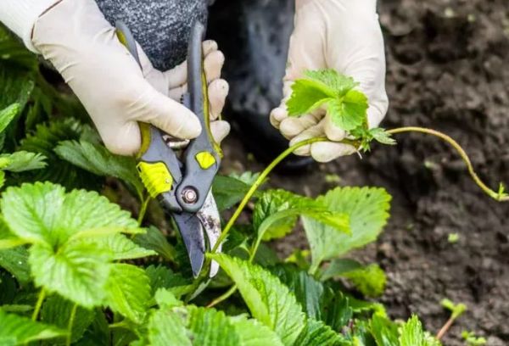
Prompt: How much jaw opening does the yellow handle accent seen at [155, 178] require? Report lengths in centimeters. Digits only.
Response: 2.3

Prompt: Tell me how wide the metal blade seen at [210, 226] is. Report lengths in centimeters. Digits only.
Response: 1.4

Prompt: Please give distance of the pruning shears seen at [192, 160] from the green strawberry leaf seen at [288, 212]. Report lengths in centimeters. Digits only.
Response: 9.6

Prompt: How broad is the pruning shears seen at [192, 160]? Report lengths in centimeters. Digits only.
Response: 6.7

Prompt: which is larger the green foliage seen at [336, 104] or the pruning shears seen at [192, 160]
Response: pruning shears

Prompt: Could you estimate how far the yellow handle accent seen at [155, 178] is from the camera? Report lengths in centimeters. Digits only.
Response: 98.2

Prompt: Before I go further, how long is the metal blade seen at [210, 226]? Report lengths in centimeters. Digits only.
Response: 6.9

